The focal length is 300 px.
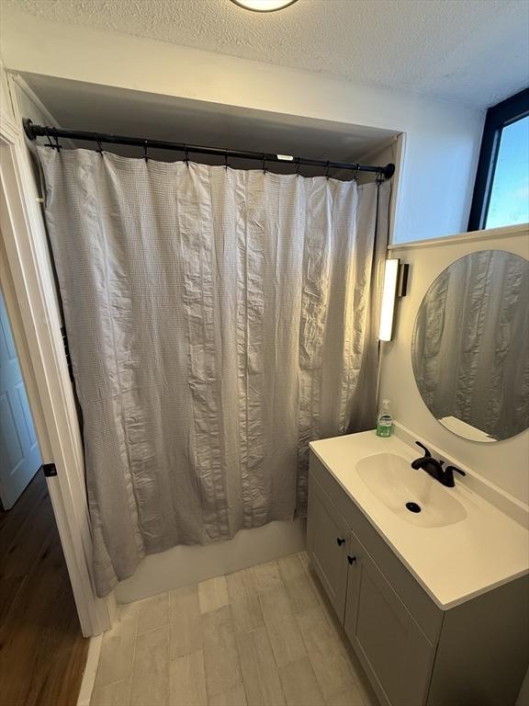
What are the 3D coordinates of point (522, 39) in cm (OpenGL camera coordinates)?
(88, 107, -102)

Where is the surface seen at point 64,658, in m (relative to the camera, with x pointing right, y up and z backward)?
(-0.92, -1.41, -1.39)

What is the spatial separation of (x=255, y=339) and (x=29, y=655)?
5.98 feet

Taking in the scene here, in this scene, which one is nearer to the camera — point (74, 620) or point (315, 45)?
point (315, 45)

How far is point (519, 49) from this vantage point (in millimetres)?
1066

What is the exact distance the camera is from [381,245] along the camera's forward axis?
5.09 feet

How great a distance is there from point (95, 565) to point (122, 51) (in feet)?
6.69

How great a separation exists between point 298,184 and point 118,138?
0.73m

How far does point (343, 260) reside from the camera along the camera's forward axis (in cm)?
151

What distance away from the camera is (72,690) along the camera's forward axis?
1276mm

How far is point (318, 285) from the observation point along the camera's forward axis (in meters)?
1.50

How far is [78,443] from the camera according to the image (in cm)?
129

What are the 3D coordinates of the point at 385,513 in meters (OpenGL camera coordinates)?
(0.45, -0.59, -1.11)

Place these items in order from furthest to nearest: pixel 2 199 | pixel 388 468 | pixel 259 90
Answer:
pixel 388 468 > pixel 259 90 > pixel 2 199

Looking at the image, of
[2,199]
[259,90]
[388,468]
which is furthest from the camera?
[388,468]

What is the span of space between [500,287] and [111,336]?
1.51 meters

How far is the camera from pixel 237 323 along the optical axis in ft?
4.62

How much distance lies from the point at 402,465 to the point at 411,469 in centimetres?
4

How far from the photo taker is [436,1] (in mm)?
892

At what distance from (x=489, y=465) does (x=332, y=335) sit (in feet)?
2.79

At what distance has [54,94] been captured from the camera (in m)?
1.09

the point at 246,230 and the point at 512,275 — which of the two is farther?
the point at 246,230

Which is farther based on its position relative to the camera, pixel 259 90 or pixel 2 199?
pixel 259 90
